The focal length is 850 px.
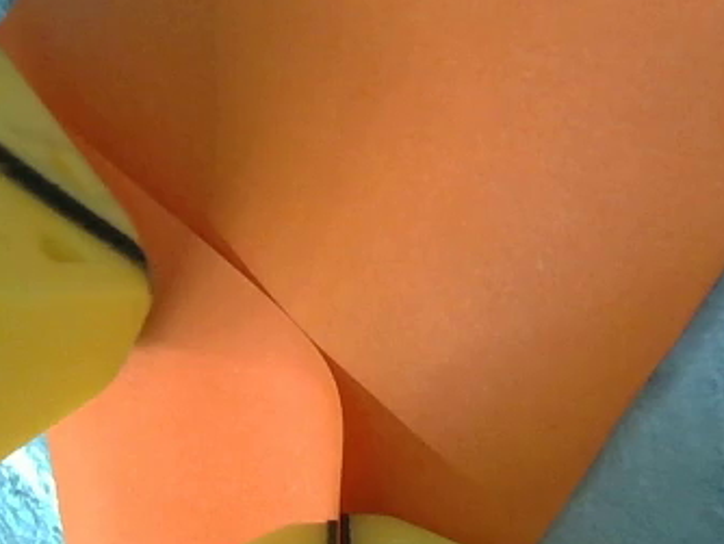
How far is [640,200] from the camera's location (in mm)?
79

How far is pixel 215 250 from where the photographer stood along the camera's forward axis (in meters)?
0.101

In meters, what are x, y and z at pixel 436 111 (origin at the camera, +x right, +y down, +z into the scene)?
(0.008, -0.017, 0.087)

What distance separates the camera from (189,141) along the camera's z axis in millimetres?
102

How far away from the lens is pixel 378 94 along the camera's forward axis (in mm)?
90

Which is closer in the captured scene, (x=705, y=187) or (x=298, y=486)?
(x=705, y=187)

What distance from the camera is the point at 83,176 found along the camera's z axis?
93 millimetres

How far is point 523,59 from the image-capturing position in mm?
82

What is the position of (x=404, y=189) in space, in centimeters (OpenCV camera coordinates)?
(0.4, -0.9, 8.9)

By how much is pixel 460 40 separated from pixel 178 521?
0.067 m

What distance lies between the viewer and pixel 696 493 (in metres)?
0.079

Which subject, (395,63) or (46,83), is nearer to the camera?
(395,63)

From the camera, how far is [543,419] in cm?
8.5

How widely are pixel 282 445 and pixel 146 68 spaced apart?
49mm

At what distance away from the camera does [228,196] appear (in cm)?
10.0

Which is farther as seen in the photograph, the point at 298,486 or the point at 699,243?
the point at 298,486

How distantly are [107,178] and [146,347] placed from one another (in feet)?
0.073

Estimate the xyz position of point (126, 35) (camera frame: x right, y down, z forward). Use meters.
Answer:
(-0.030, -0.030, 0.105)

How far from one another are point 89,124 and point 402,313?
5.0 cm
